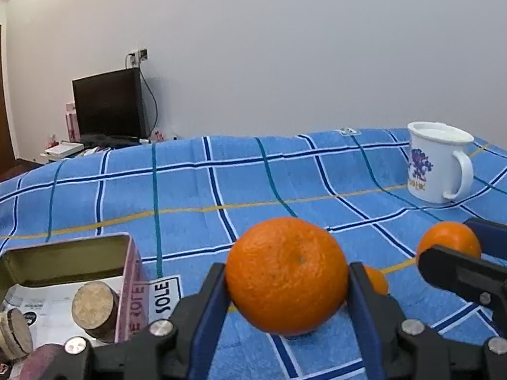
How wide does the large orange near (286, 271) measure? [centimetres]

4.3

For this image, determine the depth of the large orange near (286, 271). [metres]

0.097

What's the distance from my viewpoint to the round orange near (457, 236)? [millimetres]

128

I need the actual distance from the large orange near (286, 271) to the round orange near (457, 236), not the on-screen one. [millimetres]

89

